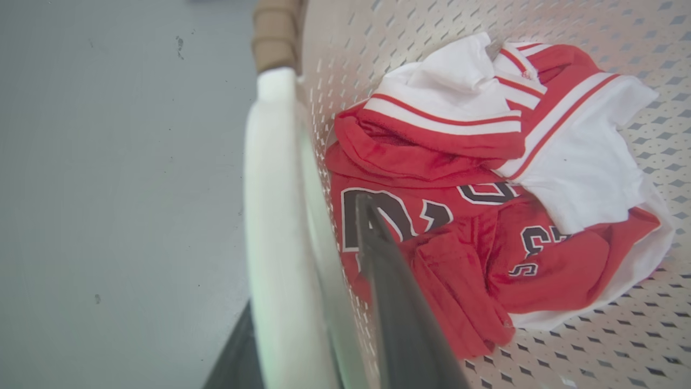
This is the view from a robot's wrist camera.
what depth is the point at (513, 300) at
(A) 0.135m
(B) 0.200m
B
